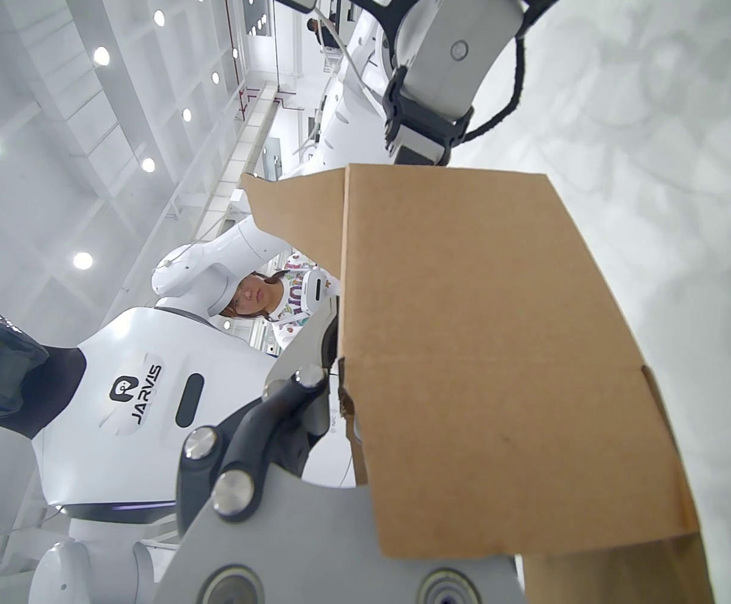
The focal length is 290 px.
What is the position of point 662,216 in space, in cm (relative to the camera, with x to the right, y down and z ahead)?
(19.6, -5.6, 17.6)

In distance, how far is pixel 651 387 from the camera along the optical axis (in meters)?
0.07

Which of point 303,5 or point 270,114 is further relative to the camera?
point 270,114

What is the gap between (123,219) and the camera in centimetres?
401.1

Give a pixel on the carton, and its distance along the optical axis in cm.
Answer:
(487,363), 6.8 cm

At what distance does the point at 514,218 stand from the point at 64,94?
5302 millimetres

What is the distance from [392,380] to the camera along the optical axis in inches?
2.55

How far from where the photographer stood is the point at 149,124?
13.143ft

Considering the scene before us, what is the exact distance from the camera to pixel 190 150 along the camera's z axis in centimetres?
514.9

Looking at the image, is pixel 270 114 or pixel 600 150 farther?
pixel 270 114

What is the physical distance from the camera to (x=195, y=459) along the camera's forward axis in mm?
66

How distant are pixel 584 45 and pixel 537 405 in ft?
1.09

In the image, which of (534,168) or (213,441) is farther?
(534,168)

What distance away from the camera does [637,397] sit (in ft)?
0.22

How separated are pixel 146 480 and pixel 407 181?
43.5 centimetres

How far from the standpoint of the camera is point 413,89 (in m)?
0.14

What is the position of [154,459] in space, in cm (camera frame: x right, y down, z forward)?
(-25.2, 18.8, 32.5)
